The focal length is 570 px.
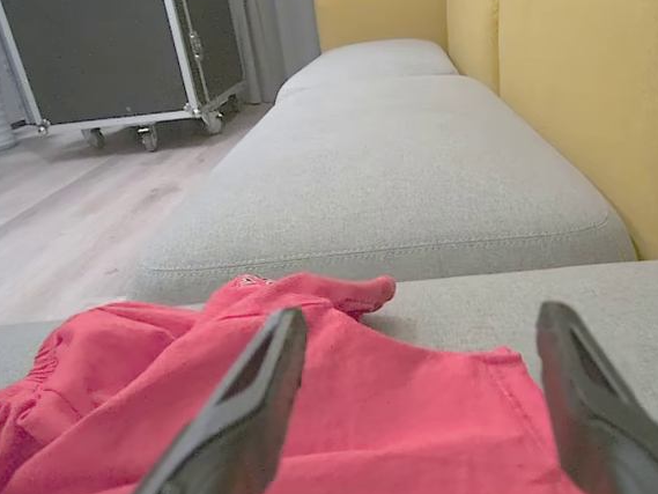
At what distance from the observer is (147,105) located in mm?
2605

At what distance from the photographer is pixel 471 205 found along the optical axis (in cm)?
60.0

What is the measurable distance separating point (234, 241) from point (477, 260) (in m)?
0.25

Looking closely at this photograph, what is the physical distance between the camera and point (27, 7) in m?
2.50

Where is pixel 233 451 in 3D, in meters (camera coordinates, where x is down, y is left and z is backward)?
(0.028, 0.013, -0.078)

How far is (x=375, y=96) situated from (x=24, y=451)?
1.04 meters

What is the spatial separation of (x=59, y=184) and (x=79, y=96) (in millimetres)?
473

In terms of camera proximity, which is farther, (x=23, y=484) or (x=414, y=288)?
(x=414, y=288)

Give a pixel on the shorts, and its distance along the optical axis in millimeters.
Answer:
(367,462), 213 millimeters

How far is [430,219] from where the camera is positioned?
59.3cm

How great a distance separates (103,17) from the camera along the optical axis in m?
2.48

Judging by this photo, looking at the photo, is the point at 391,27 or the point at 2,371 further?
the point at 391,27

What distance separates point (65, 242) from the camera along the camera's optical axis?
1.74 m

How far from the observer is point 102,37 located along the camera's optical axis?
2.51 metres

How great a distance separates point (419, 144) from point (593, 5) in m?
0.29

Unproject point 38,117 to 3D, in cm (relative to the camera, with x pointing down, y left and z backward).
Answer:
(-55.2, 123.2, -266.3)

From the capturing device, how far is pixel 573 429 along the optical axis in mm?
79

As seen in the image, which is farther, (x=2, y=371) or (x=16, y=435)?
(x=2, y=371)
